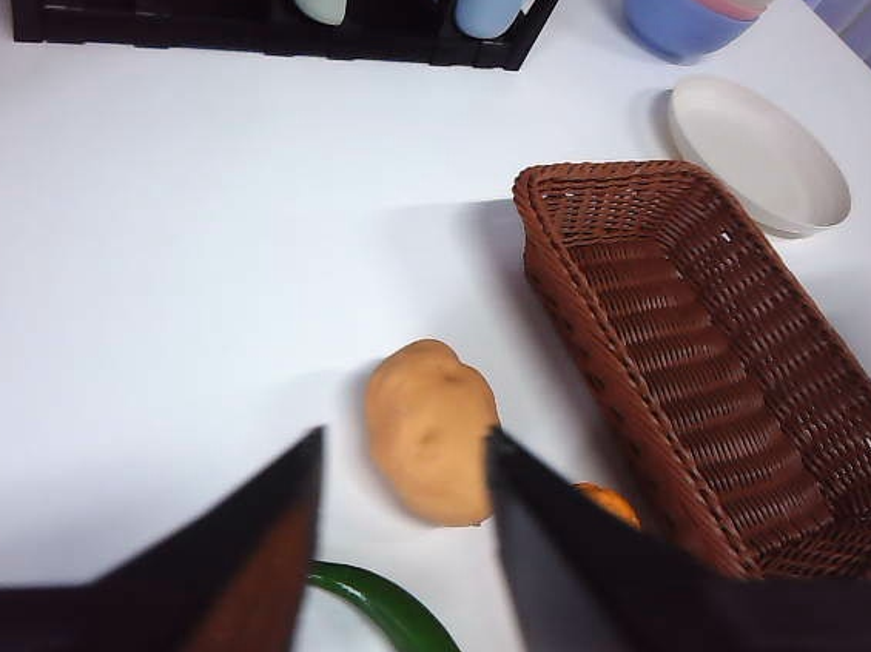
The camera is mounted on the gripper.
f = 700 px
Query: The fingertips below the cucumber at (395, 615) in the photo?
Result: No.
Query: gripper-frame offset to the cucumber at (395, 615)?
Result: I'd say 0.5 cm left, 16.2 cm down and 12.6 cm forward.
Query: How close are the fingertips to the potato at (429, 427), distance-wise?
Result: The gap is 18.5 cm.
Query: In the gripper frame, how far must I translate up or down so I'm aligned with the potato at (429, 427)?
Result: The TCP, moving up or down in the end effector's frame to center on the potato at (429, 427), needs to go 8.9 cm down.
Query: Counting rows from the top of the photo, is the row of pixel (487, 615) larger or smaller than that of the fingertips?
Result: The row number is larger for pixel (487, 615).
